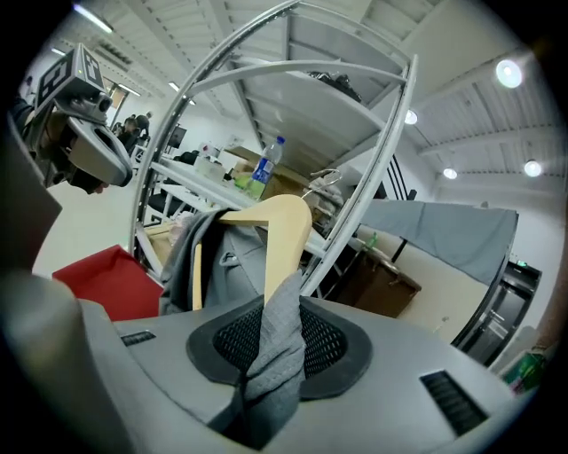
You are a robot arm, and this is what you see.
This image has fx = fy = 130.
Let me know the depth of the point at (165, 254).
A) 0.60 meters
B) 0.24 meters
C) 0.38 meters
D) 0.15 meters
Answer: C)
Please estimate how far the point at (376, 205) lies from the point at (165, 254).
A) 4.58 meters
B) 2.52 meters
Answer: B)
What's farther from the viewpoint: the point at (343, 183) or the point at (308, 121)?
A) the point at (308, 121)
B) the point at (343, 183)
Answer: B)
What's the depth to the point at (376, 205)?
A) 1.91 meters
B) 3.82 meters
C) 2.70 meters
Answer: A)
I wonder if the point at (185, 116) is further away from the camera than the point at (403, 223).
A) Yes
B) No
Answer: A)
Checking: how far is the point at (353, 251) from my camera right now?
A) 1.03 meters
B) 1.49 meters
Answer: A)
